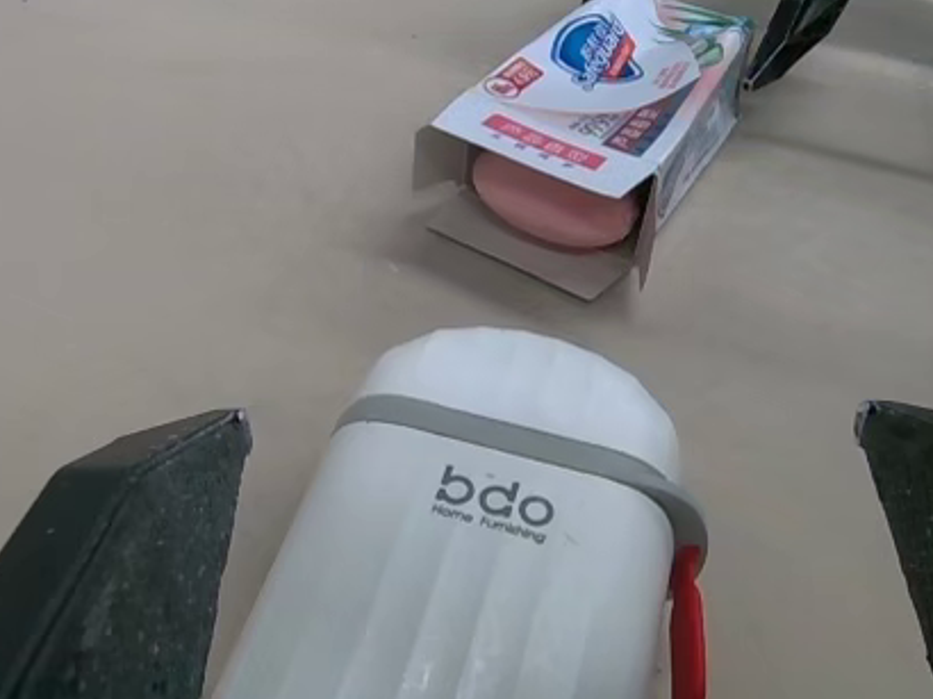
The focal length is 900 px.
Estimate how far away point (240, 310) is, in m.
0.222
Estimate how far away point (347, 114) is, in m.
0.291
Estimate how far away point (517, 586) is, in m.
0.134
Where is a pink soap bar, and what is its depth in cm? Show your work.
Position in the image: (554, 210)
Edge pixels: (474, 184), (631, 231)
Size in pixels = √((631 - 474)² + (231 - 184)²) = 164 px
True size ≈ 4.4 cm
Depth = focal length · true size / size in pixels = 900 · 4.4 / 164 = 24.1 cm
